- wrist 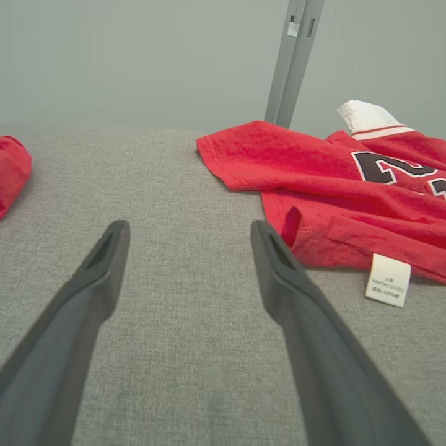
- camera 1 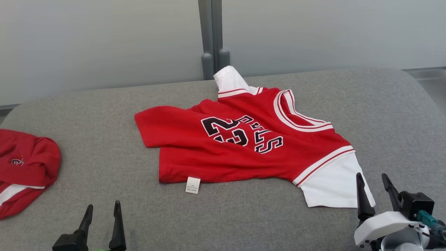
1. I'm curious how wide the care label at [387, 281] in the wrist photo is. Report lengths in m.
~0.027m
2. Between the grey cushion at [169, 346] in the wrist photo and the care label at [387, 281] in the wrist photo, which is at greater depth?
the care label
